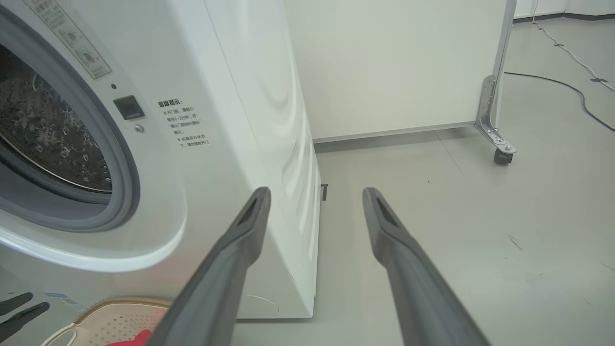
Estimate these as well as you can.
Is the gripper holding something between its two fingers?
No, there is nothing held between the gripper's fingers.
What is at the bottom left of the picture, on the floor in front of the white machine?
It is a pale basket with small holes and something red inside.
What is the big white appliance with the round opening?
A washing machine
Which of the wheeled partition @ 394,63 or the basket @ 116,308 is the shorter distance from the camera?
The basket
